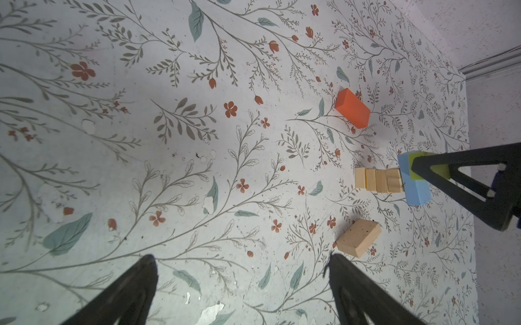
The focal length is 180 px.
longest side of the red-orange block at pixel x=350, y=105 (m) = 0.067
farther from lens, the light blue block at pixel x=416, y=188 or the red-orange block at pixel x=350, y=105 = red-orange block
estimated 3D distance, the red-orange block at pixel x=350, y=105 to the plain wood block at pixel x=357, y=239 (m) = 0.178
the plain wood block at pixel x=357, y=239 z-depth (m) = 0.243
the red-orange block at pixel x=350, y=105 real width (m) = 0.034
